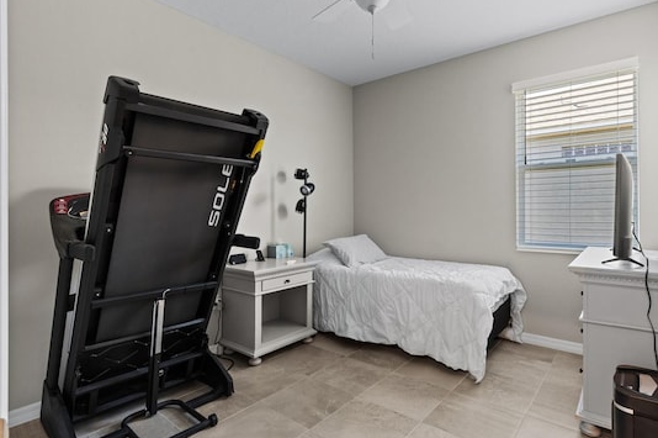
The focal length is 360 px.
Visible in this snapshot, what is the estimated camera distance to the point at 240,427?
2.05 meters

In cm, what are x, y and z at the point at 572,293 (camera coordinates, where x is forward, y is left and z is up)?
(300, -209, -63)

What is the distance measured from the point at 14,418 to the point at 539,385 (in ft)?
10.7

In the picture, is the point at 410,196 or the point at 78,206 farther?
the point at 410,196

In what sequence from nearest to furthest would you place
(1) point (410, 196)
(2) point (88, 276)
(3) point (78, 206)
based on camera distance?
1. (2) point (88, 276)
2. (3) point (78, 206)
3. (1) point (410, 196)

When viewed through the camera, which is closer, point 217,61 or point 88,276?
point 88,276

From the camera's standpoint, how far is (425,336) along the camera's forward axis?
110 inches

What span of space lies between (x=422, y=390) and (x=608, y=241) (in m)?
1.97

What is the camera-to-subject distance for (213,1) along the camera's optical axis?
2733mm

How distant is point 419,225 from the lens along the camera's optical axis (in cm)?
397

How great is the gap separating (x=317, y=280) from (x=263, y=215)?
2.68ft

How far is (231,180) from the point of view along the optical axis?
2.04m

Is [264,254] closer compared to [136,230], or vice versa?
[136,230]

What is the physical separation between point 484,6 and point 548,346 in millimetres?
2849

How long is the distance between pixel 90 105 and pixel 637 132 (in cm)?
400

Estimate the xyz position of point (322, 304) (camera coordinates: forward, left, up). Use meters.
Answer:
(3.42, 0.06, -0.80)

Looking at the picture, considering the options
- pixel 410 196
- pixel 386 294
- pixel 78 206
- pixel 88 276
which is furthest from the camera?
pixel 410 196

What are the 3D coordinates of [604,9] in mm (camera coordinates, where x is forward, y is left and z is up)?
(2703, -2141, 1627)

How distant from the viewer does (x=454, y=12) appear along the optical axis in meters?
2.79

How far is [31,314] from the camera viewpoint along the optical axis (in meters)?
2.24

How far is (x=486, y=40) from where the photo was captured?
323 cm

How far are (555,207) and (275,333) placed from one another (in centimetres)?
270

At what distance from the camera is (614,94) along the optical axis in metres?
2.81
